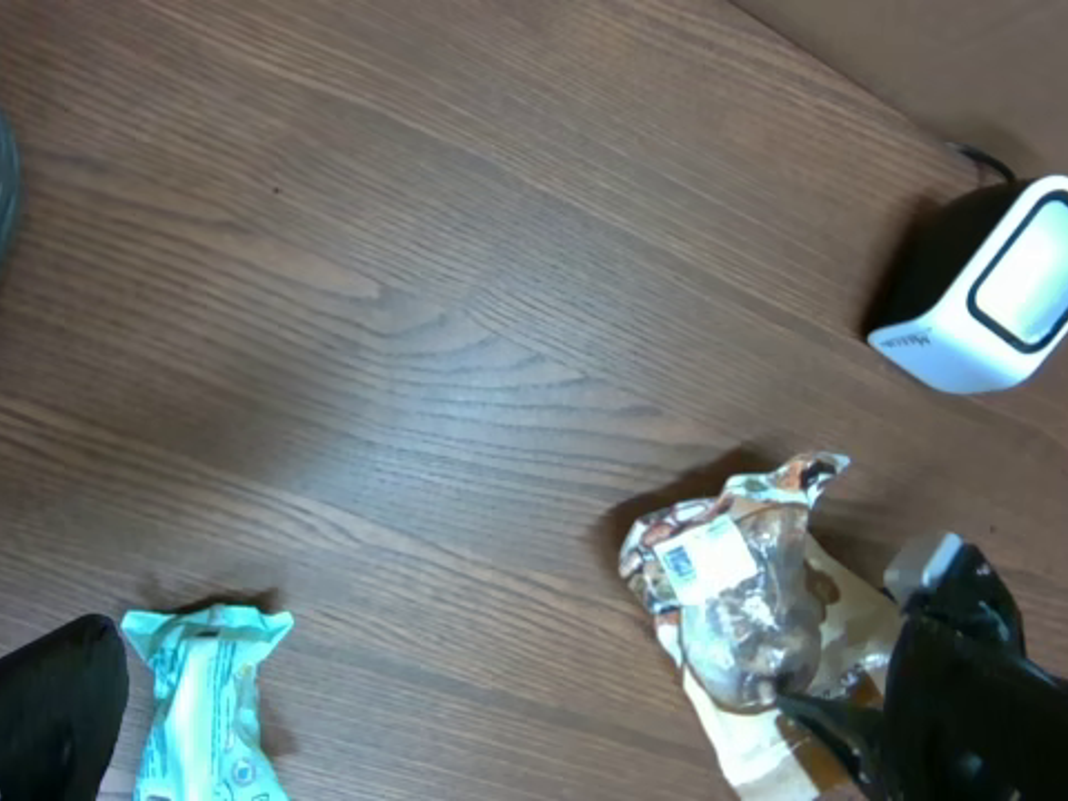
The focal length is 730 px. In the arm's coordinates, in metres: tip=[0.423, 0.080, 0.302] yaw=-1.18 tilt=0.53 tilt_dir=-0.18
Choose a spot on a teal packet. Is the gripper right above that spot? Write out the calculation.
Teal packet: pixel (203, 648)
Spot straight below the gripper: (320, 454)
Offset right in the image ≈ -0.057 m
Offset up in the image ≈ -0.088 m
Image right, in the arm's axes = (cos(yaw), sin(yaw)) = (cos(-1.18), sin(-1.18)) = (0.381, -0.925)
Image up, in the arm's axes = (-sin(yaw), cos(yaw)) = (0.925, 0.381)
Move = offset right × image right + offset up × image up = -0.057 × (0.381, -0.925) + (-0.088) × (0.925, 0.381) = (-0.103, 0.019) m
New position = tip + move = (0.423, 0.080) + (-0.103, 0.019) = (0.320, 0.099) m
Length of the move = √((-0.103)² + 0.019²) = 0.105 m
Lined up (within 0.02 m)? 0.105 ≥ 0.02, so no
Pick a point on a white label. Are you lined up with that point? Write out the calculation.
White label: pixel (706, 559)
Spot straight below the gripper: (320, 454)
Offset right in the image ≈ 0.218 m
Offset up in the image ≈ -0.062 m
Image right, in the arm's axes = (cos(yaw), sin(yaw)) = (cos(-1.18), sin(-1.18)) = (0.381, -0.925)
Image up, in the arm's axes = (-sin(yaw), cos(yaw)) = (0.925, 0.381)
Move = offset right × image right + offset up × image up = 0.218 × (0.381, -0.925) + (-0.062) × (0.925, 0.381) = (0.026, -0.225) m
New position = tip + move = (0.423, 0.080) + (0.026, -0.225) = (0.449, -0.145) m
Length of the move = √(0.026² + (-0.225)²) = 0.226 m
Lined up (within 0.02 m)? 0.226 ≥ 0.02, so no
